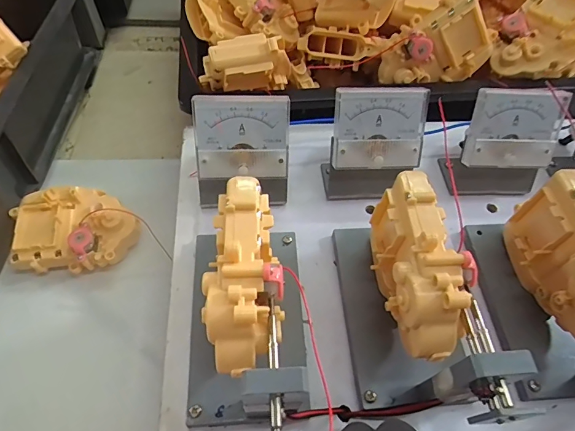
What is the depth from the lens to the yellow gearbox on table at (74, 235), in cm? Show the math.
Edge pixels: (14, 230), (140, 230)
True size parallel to the image plane ≈ 10.8 cm
Size in pixels = 140 - 14 = 126 px
Focal length ≈ 400 px
Depth = focal length · true size / size in pixels = 400 · 10.8 / 126 = 34.3 cm
